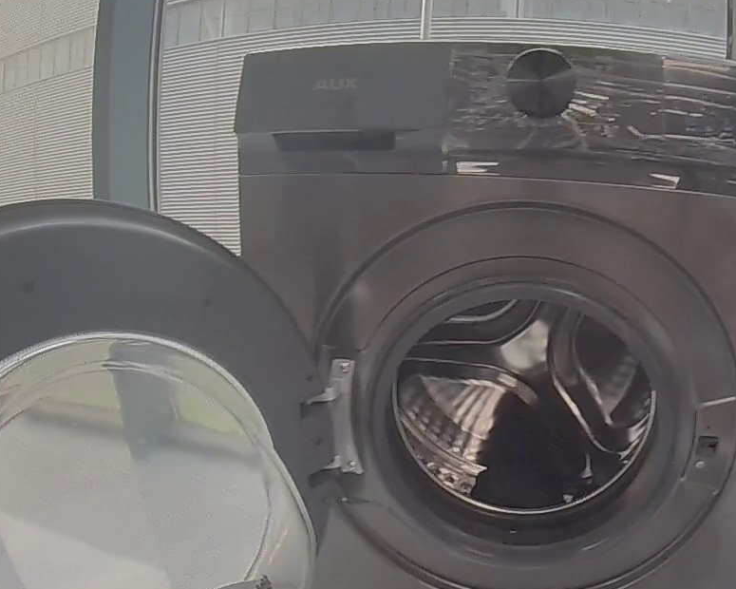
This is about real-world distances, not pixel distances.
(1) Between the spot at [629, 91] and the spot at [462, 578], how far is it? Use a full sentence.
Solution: A straight line from the spot at [462, 578] to the spot at [629, 91] would be 55.1 centimeters long.
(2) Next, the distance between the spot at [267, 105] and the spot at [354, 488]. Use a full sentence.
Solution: A straight line from the spot at [267, 105] to the spot at [354, 488] would be 41.3 centimeters long.
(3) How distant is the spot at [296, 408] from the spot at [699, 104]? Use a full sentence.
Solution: The spot at [699, 104] and the spot at [296, 408] are 45.2 centimeters apart.
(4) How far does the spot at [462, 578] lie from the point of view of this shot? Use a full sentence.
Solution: Seen from the camera, the spot at [462, 578] lies at a depth of 52.3 centimeters.
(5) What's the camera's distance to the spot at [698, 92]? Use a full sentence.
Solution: From where the picture was taken, the spot at [698, 92] is about 34.5 centimeters away.
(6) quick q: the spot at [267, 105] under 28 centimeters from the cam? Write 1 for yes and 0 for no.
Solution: 0
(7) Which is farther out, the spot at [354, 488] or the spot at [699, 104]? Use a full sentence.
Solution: Of the spot at [354, 488] and the spot at [699, 104], the one farther from the camera is the spot at [354, 488].
